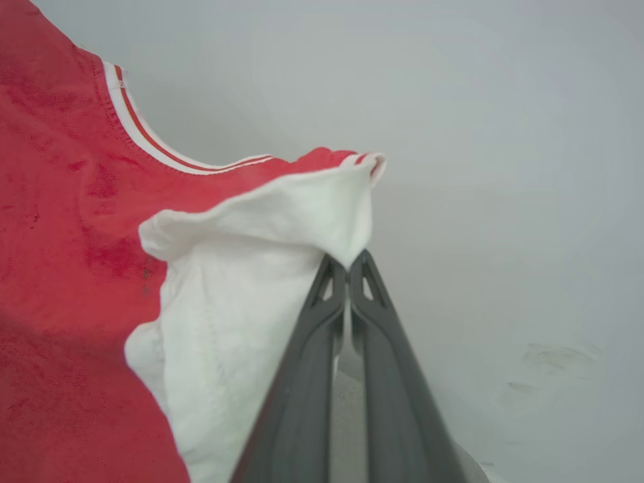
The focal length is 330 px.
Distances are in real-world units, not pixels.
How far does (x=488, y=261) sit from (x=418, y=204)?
4.53 inches

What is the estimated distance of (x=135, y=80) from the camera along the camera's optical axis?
0.462 metres

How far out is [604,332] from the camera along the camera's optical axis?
0.395 metres

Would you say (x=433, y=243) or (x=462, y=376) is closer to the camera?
(x=433, y=243)

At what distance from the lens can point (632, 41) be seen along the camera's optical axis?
0.242 m

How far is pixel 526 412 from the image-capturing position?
521 mm

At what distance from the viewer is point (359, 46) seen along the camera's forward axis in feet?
1.083

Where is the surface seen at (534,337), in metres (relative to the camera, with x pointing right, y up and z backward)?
(0.296, -0.133, -0.439)

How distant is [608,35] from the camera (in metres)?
0.247

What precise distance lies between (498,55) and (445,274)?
263mm

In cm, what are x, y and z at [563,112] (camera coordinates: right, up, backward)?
(22.9, 12.3, -29.2)

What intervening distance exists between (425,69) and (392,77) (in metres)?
0.034

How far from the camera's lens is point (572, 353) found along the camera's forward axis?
430mm

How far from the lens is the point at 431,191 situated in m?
0.385

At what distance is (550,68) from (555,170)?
100mm

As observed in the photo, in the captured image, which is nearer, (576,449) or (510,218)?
(510,218)

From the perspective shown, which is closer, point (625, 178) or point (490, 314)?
point (625, 178)

